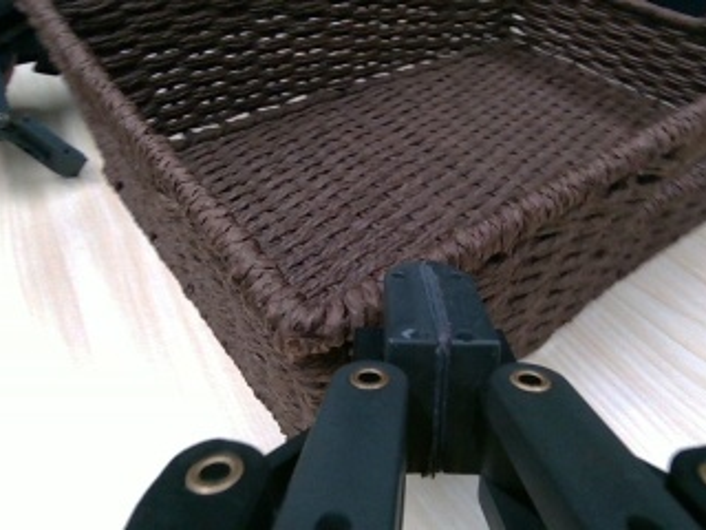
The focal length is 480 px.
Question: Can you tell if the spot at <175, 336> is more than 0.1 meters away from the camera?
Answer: Yes.

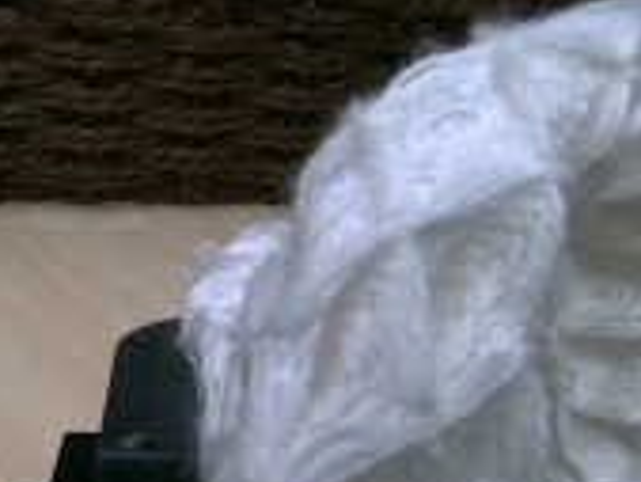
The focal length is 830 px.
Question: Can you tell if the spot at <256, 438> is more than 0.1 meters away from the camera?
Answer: No.

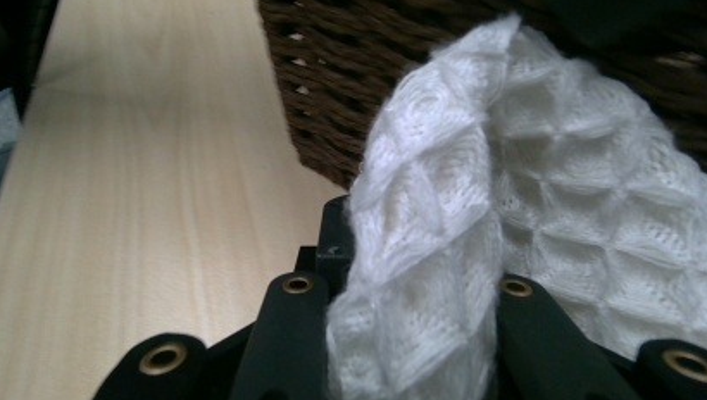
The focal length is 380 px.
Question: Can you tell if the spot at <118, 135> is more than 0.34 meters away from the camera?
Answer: No.

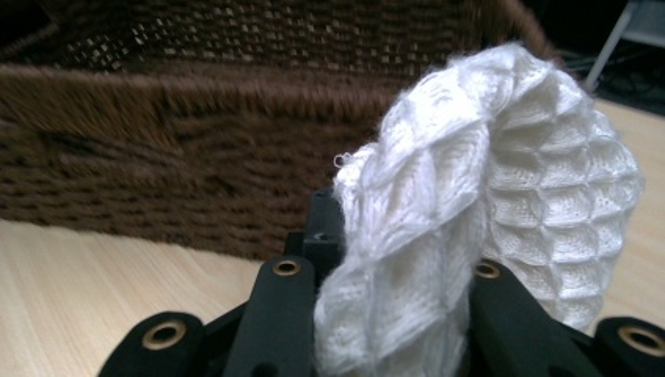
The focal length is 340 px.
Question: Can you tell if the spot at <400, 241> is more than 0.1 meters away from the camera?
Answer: No.

